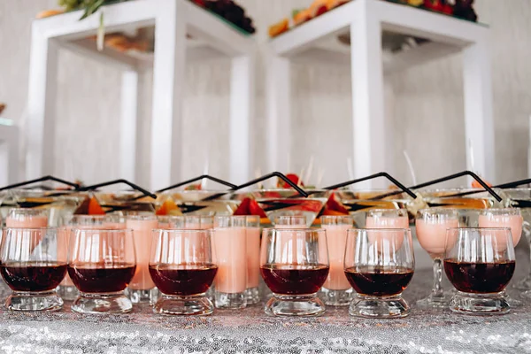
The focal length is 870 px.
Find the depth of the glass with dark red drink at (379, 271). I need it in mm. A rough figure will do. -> 909 mm
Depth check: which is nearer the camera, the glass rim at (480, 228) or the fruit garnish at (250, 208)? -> the glass rim
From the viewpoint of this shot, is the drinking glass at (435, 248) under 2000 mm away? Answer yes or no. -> yes
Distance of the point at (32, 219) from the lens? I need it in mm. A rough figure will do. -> 1090 mm
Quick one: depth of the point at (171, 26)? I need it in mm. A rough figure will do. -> 1438 mm
